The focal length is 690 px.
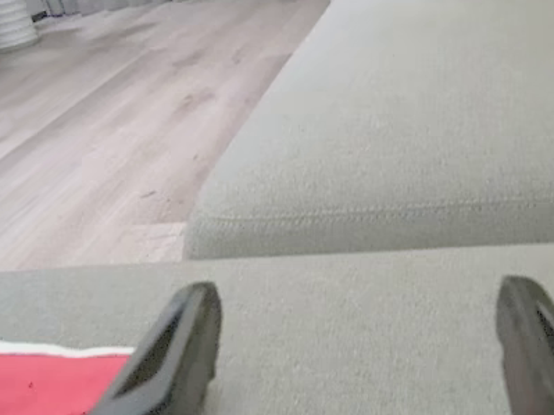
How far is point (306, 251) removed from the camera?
635mm

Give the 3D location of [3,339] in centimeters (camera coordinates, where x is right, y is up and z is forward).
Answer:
(-17.6, -8.6, 46.0)

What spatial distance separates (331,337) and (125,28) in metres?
3.248

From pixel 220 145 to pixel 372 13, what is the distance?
71.5 centimetres

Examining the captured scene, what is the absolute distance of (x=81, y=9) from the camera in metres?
4.087

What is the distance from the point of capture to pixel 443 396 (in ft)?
1.051

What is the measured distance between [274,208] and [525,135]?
248mm

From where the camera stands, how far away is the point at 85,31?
141.24 inches

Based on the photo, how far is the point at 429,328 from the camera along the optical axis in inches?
14.66

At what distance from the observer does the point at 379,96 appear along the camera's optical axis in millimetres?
779

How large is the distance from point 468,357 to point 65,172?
1.629 m

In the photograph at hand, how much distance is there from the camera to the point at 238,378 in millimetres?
365

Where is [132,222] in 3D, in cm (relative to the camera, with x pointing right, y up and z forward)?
(-30.0, -3.5, 149.1)

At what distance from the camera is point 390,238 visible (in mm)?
612

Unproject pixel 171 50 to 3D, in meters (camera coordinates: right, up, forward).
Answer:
(-0.414, 0.625, 2.859)

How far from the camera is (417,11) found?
43.89 inches

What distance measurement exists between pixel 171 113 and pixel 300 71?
120.3 cm
